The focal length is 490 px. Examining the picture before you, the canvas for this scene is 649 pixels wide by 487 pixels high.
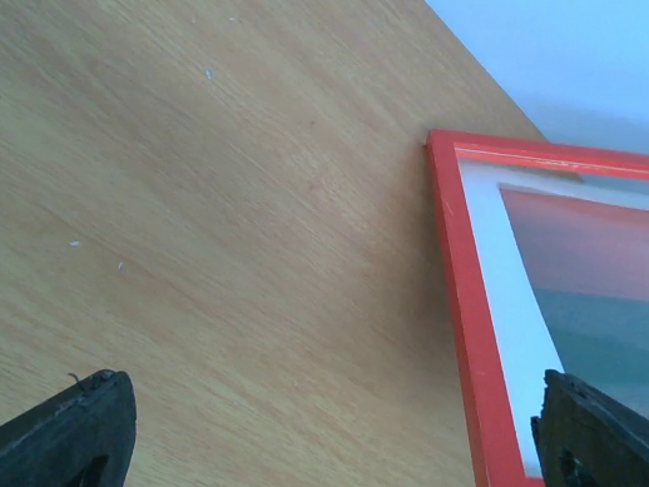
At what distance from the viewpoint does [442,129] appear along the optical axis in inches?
18.05

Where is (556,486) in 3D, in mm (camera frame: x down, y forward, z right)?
(46, 93, 44)

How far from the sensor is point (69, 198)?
10.48 inches

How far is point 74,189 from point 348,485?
0.246m

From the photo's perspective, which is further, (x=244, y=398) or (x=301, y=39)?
(x=301, y=39)

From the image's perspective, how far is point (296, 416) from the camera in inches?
12.28

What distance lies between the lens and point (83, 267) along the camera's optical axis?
0.261m

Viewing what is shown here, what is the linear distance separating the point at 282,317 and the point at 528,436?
16.0cm

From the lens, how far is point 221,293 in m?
0.304

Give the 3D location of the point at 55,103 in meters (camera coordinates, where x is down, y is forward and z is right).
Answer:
(-0.079, 0.275, -0.152)

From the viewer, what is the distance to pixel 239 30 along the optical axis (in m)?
0.372

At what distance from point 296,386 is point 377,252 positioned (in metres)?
0.129

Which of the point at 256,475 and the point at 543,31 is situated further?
the point at 543,31

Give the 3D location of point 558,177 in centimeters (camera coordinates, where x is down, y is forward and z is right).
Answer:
(-5.9, 43.1, 20.9)

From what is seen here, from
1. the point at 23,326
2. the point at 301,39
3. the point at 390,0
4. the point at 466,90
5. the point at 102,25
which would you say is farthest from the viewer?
the point at 466,90

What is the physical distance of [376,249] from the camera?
1.291ft

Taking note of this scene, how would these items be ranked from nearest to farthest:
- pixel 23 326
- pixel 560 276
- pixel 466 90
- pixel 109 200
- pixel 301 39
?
pixel 23 326
pixel 109 200
pixel 560 276
pixel 301 39
pixel 466 90

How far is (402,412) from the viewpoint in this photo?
14.30 inches

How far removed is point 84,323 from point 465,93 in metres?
0.458

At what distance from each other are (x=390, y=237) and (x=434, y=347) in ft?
0.317

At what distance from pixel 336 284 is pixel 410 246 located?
9.1 centimetres

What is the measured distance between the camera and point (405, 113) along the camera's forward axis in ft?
1.535

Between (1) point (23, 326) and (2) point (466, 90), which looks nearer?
(1) point (23, 326)
